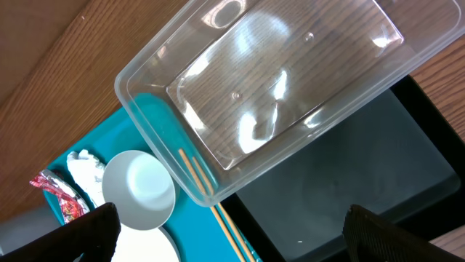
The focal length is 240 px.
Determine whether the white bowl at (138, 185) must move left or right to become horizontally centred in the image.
right

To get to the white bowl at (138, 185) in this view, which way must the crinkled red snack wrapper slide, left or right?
right

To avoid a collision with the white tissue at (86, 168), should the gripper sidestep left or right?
right

